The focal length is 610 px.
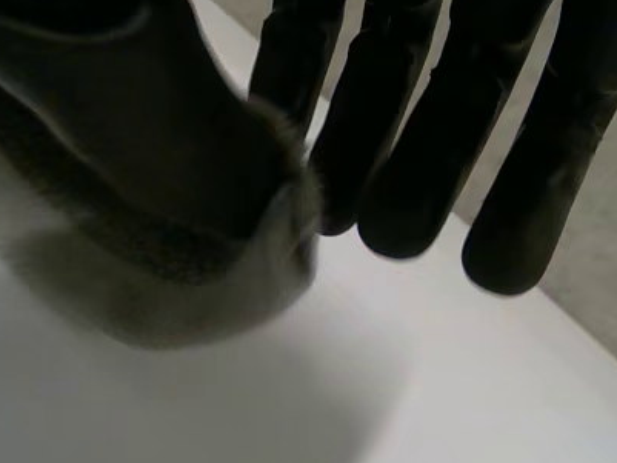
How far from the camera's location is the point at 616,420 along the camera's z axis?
0.359 metres

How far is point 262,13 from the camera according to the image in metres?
0.622

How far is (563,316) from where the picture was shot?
511 millimetres

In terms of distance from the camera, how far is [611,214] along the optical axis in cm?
50.8

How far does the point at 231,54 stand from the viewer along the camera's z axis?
527mm

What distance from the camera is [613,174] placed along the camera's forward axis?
0.506 m

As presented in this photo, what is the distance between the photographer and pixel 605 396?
0.389 metres

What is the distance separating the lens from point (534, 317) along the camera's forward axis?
1.429 feet

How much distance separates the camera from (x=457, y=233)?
0.489 metres
